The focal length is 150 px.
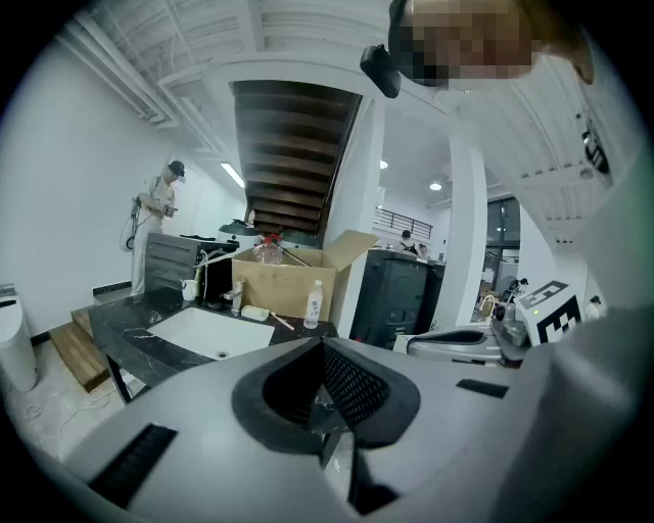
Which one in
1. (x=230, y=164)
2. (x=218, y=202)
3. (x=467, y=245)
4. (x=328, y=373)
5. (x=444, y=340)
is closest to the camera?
(x=328, y=373)

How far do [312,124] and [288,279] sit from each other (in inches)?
68.18

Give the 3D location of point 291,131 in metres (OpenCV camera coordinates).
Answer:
(-0.410, -1.538, 1.487)

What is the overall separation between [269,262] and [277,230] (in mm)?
1989

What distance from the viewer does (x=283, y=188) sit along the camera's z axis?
222.4 cm

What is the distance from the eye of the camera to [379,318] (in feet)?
3.66

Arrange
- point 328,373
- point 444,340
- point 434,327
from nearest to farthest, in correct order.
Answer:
1. point 328,373
2. point 444,340
3. point 434,327

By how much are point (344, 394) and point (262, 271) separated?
0.72 meters

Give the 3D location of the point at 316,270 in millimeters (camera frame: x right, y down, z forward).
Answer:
(-49, 44, 734)

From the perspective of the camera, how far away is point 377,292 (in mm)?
1125

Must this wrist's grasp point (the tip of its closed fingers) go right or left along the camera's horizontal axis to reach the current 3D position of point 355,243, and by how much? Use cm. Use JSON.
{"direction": "right", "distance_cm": 15.7}

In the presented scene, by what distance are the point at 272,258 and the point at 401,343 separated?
3.340 ft

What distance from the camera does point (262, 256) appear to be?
1018 millimetres

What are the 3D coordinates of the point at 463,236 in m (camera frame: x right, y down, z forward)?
(1.134, -0.203, 1.024)

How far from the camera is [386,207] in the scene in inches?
159.44

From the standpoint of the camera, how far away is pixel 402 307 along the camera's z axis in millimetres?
1160

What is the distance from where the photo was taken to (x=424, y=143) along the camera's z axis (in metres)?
1.97

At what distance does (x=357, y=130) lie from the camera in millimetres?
1584

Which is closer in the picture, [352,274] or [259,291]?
[259,291]

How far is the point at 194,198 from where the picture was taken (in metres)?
2.42

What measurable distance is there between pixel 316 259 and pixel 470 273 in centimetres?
125.5

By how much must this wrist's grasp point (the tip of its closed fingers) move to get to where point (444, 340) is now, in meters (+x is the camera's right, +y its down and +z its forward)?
(0.147, 0.052, 0.051)

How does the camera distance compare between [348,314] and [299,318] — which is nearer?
[299,318]

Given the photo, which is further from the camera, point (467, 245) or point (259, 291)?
point (467, 245)

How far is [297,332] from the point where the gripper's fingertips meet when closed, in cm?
59.3

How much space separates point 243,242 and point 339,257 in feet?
4.29

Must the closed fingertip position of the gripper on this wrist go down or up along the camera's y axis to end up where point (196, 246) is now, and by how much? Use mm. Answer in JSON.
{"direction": "up", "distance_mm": 143}
